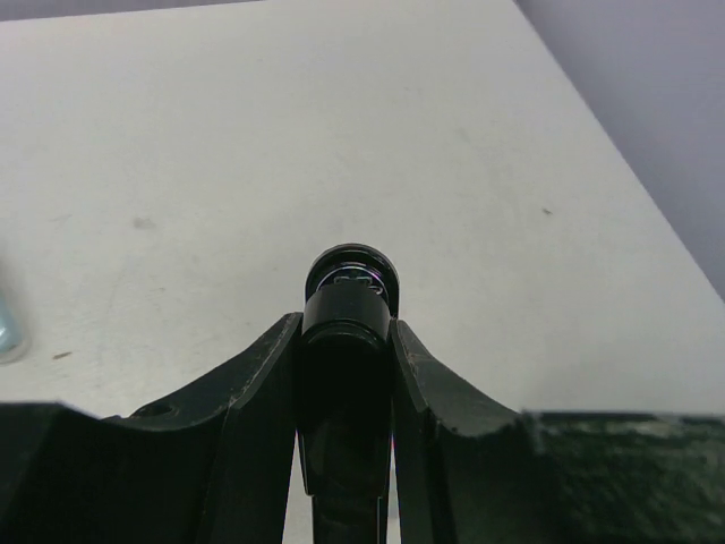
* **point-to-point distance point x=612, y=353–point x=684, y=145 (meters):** 0.31
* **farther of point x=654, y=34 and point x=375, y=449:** point x=654, y=34
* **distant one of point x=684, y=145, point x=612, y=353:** point x=684, y=145
